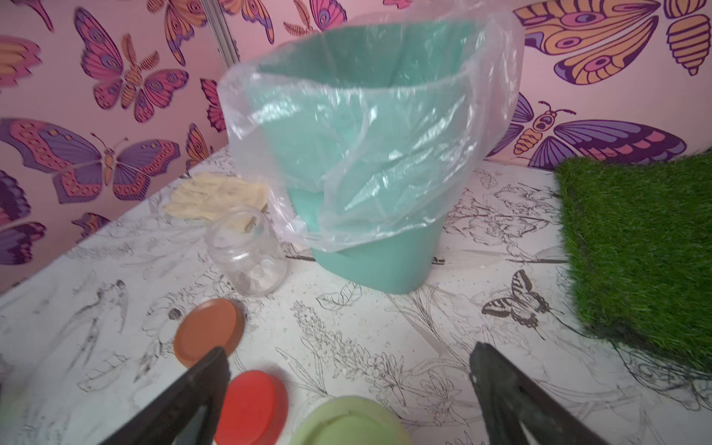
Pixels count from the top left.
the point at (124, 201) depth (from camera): 24.3 inches.
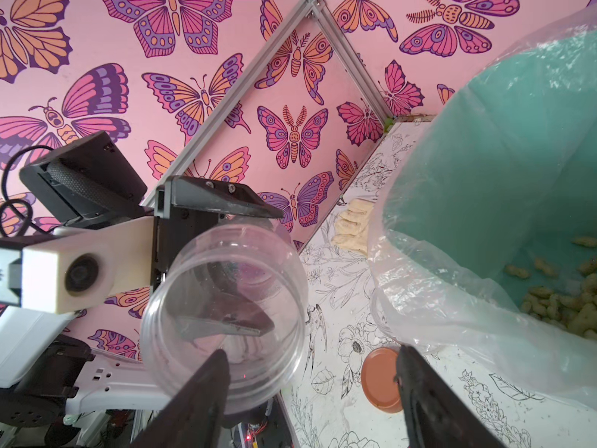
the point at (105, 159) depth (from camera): 8.5 inches.
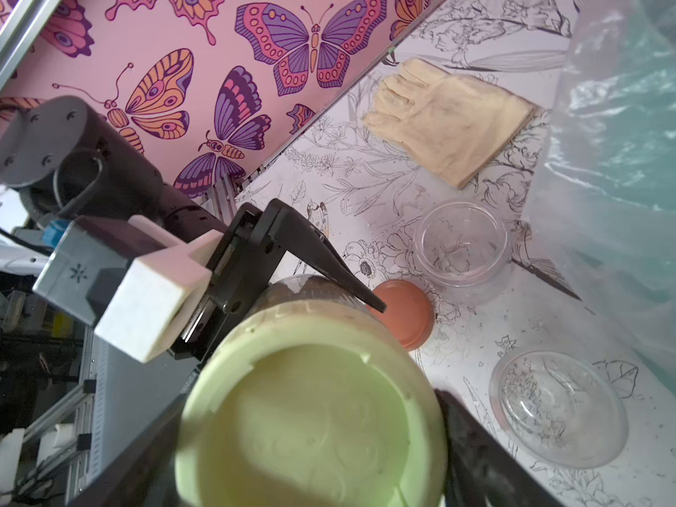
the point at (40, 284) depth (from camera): 3.7 inches.
